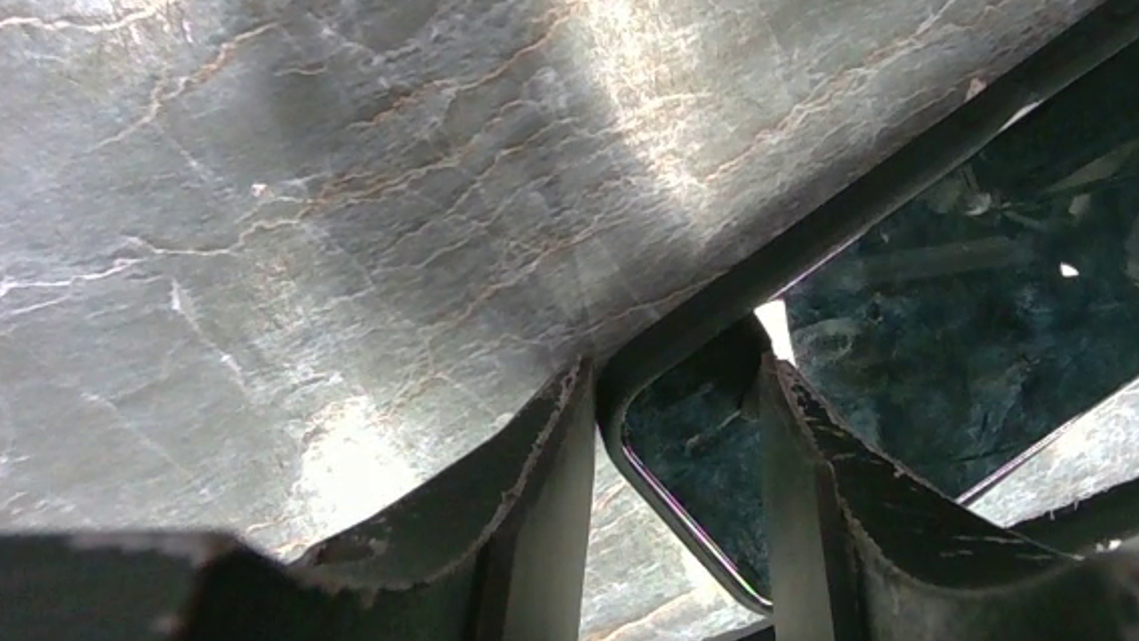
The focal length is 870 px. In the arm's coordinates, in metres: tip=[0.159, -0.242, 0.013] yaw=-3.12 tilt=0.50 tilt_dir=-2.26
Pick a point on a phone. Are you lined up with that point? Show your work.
Phone: pixel (1029, 310)
Where the gripper would land: (678, 380)
Error right in the image ≈ 0.068 m
Error up in the image ≈ 0.003 m
Image right, in the arm's axes = (cos(yaw), sin(yaw)) = (cos(-3.12), sin(-3.12)) = (-1.000, -0.022)
Image up, in the arm's axes = (-sin(yaw), cos(yaw)) = (0.022, -1.000)
Move = error right · image right + error up · image up = 0.068 · (-1.000, -0.022) + 0.003 · (0.022, -1.000) = (-0.068, -0.004) m
Target = tip + move = (0.159, -0.242) + (-0.068, -0.004) = (0.091, -0.246) m
Distance to move = √((-0.068)² + (-0.004)²) = 0.068 m
Lined up (within 0.02 m)? 0.068 ≥ 0.02, so no
